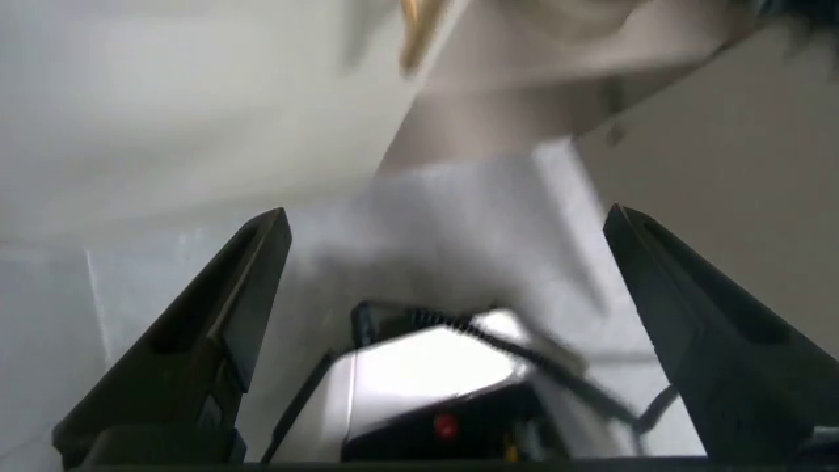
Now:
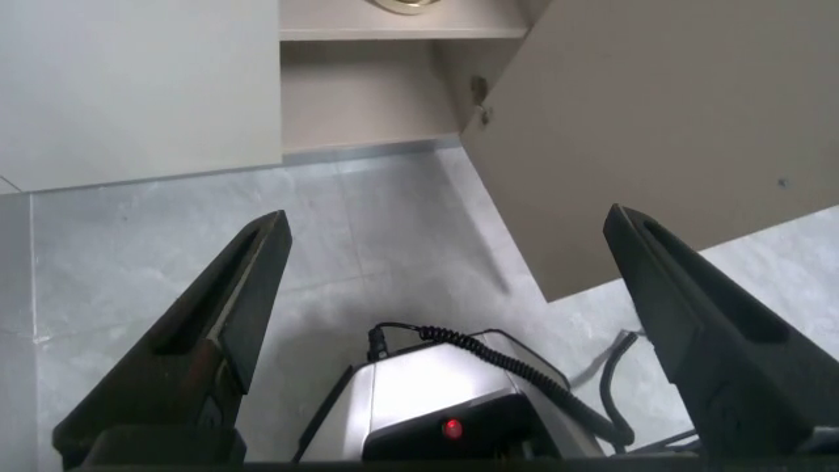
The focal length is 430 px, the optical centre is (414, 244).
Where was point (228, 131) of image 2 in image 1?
[314, 187]
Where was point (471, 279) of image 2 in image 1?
[568, 303]
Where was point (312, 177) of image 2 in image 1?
[391, 191]
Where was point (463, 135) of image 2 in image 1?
[579, 141]
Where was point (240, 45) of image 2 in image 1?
[357, 128]
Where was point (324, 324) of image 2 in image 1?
hidden
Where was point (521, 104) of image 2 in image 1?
[686, 136]
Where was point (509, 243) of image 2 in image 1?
[610, 256]
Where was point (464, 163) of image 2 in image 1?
[563, 159]
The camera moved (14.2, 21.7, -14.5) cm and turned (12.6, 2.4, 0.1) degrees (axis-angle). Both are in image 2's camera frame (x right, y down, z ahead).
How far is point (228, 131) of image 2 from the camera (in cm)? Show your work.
Match in image 1: (314, 187)
Lens distortion: small
Corrected for the turn = (314, 187) rotated by (-12.6, -2.4, -0.1) degrees = (295, 282)
Parallax in y = 282 - 131 = 151 px
Pixels from centre = 282 - 244 = 38 px
Depth = (focal length * move down - pixels from centre * move ahead) / parallax = (430 * 21.7 - 38 * (-14.5)) / 151 = (9331 - (-551)) / 151 = 9882 / 151 = 65.4 cm
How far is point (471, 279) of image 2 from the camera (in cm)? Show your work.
Match in image 1: (568, 303)
Lens distortion: small
Corrected for the turn = (568, 303) rotated by (-12.6, -2.4, -0.1) degrees = (556, 402)
Parallax in y = 402 - 279 = 123 px
Pixels from centre = 402 - 244 = 158 px
Depth = (focal length * move down - pixels from centre * move ahead) / parallax = (430 * 21.7 - 158 * (-14.5)) / 123 = (9331 - (-2291)) / 123 = 11622 / 123 = 94.5 cm
